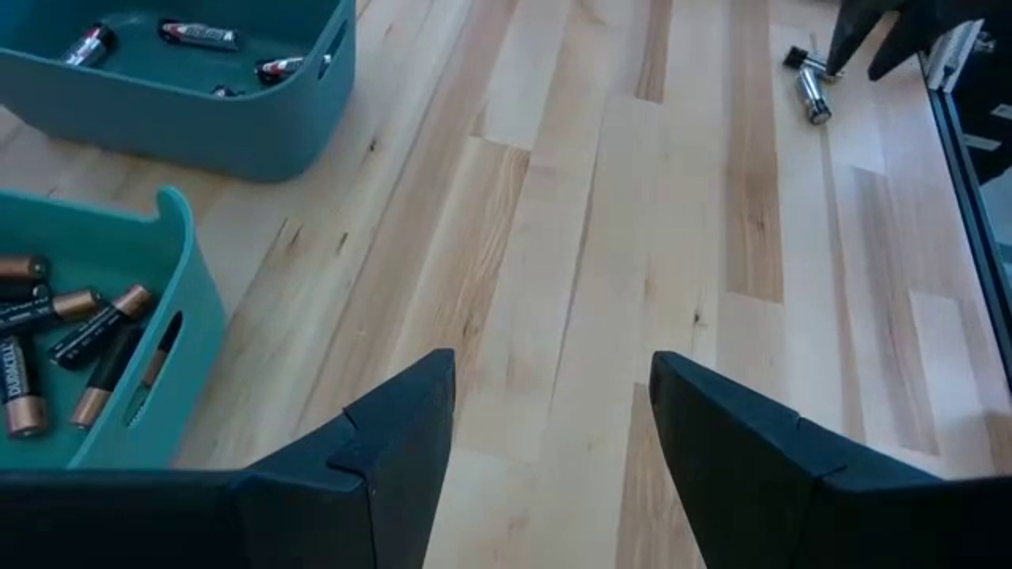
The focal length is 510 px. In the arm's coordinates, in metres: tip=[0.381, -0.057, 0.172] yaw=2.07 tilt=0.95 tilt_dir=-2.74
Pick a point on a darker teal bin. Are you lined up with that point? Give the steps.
Darker teal bin: at (135, 105)
Spot straight below the gripper: (490, 521)
Error right in the picture ≈ -0.189 m
Error up in the picture ≈ 0.175 m
Picture right, in the arm's axes = (cos(yaw), sin(yaw)) = (cos(2.07), sin(2.07)) = (-0.479, 0.878)
Picture up, in the arm's axes = (-sin(yaw), cos(yaw)) = (-0.878, -0.479)
Move = error right × picture right + error up × picture up = -0.189 × (-0.479, 0.878) + 0.175 × (-0.878, -0.479) = (-0.063, -0.250) m
Goal = tip + move = (0.381, -0.057) + (-0.063, -0.250) = (0.318, -0.307) m
Length of the move = √((-0.063)² + (-0.250)²) = 0.258 m
Lined up (within 0.02 m)? 0.258 ≥ 0.02, so no
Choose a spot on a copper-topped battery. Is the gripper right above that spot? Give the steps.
Copper-topped battery: at (79, 348)
Spot straight below the gripper: (490, 521)
Error right in the picture ≈ -0.198 m
Error up in the picture ≈ 0.067 m
Picture right, in the arm's axes = (cos(yaw), sin(yaw)) = (cos(2.07), sin(2.07)) = (-0.479, 0.878)
Picture up, in the arm's axes = (-sin(yaw), cos(yaw)) = (-0.878, -0.479)
Move = error right × picture right + error up × picture up = -0.198 × (-0.479, 0.878) + 0.067 × (-0.878, -0.479) = (0.036, -0.206) m
Goal = tip + move = (0.381, -0.057) + (0.036, -0.206) = (0.417, -0.263) m
Length of the move = √(0.036² + (-0.206)²) = 0.209 m
Lined up (within 0.02 m)? 0.209 ≥ 0.02, so no
